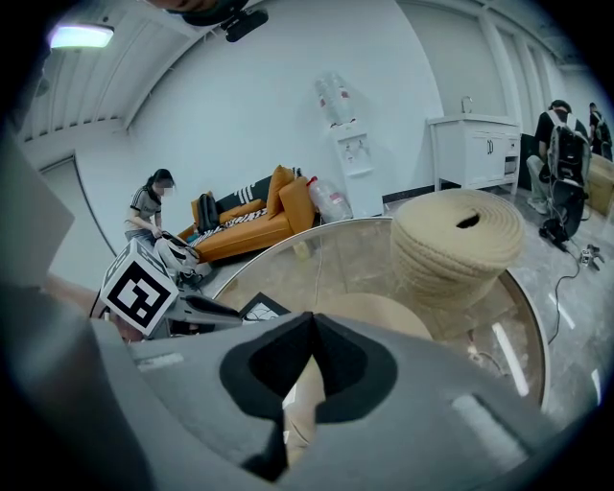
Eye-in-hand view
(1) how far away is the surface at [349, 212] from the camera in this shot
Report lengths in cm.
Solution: Approximately 131.1 cm
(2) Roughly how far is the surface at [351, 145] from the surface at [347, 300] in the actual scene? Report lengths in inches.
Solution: Approximately 45.5 in
